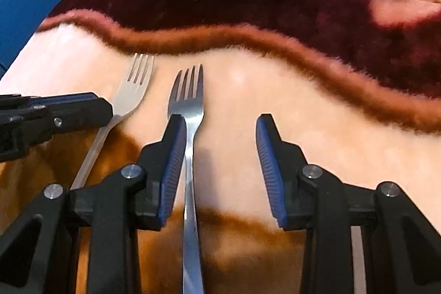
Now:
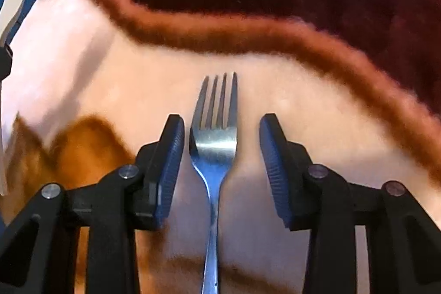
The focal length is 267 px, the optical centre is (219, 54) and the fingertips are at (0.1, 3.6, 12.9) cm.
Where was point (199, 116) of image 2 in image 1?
[174, 96]
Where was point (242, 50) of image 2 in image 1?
[206, 48]
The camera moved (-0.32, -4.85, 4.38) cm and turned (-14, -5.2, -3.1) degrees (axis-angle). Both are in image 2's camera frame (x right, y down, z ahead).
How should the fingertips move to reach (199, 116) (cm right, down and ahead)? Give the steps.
Match in image 1: (174, 96)
Lens distortion: small
Without the rotation = (174, 96) rotated by (14, 5.2, 3.1) degrees = (199, 28)
Parallax in y = 28 - 116 = -88 px
Pixels from centre = 28 - 54 = -26 px
Depth = (focal length · move down - pixels from centre · move ahead) / parallax = (267 · (-4.85) - (-26) · 4.38) / (-88) = (-1294.95 - (-113.88)) / (-88) = -1181.07 / (-88) = 13.4 cm
Right of the camera = (x - centre x) · depth / focal length = (199 - 219) · 13.4 / 267 = -1.0 cm
Down from the camera = (y - centre y) · depth / focal length = (116 - 54) · 13.4 / 267 = 3.1 cm
Offset = (right, down, depth) - fingertips = (-1.0, 3.1, 13.4) - (0.1, 3.6, 12.9) = (-1.1, -0.5, 0.5) cm
Between the fingers? maybe
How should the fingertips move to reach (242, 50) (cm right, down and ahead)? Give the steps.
Match in image 1: (206, 48)
Lens distortion: small
Without the rotation = (206, 48) rotated by (14, 5.2, 3.1) degrees = (233, -19)
Parallax in y = -19 - 50 = -69 px
Pixels from centre = -19 - 54 = -73 px
Depth = (focal length · move down - pixels from centre · move ahead) / parallax = (267 · (-4.85) - (-73) · 4.38) / (-69) = (-1294.95 - (-319.74)) / (-69) = -975.21 / (-69) = 14.1 cm
Right of the camera = (x - centre x) · depth / focal length = (242 - 219) · 14.1 / 267 = 1.2 cm
Down from the camera = (y - centre y) · depth / focal length = (50 - 54) · 14.1 / 267 = -0.2 cm
Offset = (right, down, depth) - fingertips = (1.2, -0.2, 14.1) - (0.1, 3.6, 12.9) = (1.1, -3.8, 1.2) cm
Between the fingers? no
